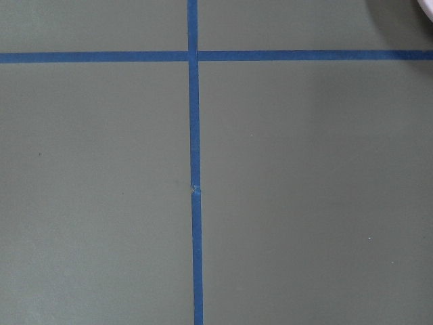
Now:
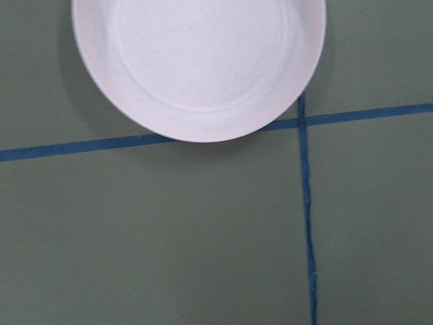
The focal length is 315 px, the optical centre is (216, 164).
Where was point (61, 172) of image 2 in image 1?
[405, 78]
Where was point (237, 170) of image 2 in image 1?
out of view
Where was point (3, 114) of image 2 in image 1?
[369, 21]
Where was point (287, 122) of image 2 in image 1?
out of view
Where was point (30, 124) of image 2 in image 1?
[388, 32]
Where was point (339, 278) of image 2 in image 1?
out of view
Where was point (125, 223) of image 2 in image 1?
out of view
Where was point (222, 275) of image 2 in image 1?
out of view
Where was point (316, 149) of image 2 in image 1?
out of view
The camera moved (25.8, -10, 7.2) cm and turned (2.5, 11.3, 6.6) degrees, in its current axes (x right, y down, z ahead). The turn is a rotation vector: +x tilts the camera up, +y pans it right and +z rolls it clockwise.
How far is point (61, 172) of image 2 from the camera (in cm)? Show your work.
In image 1: (405, 78)
Lens distortion: small
Corrected for the turn = (405, 78) rotated by (-2.5, -11.3, -6.6) degrees = (318, 84)
Parallax in x = 318 − 61 = 257 px
Pixels from centre = 318 − 216 = 102 px
Depth = (focal length × move right − pixels from centre × move ahead) ÷ parallax = (315 × 25.8 − 102 × 7.2) ÷ 257 = (8127 − 734.4) ÷ 257 = 7392.6 ÷ 257 = 28.8 cm
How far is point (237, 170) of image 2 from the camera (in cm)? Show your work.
In image 1: out of view, so can't triangulate
Depth by eye ≈ 31.9 cm
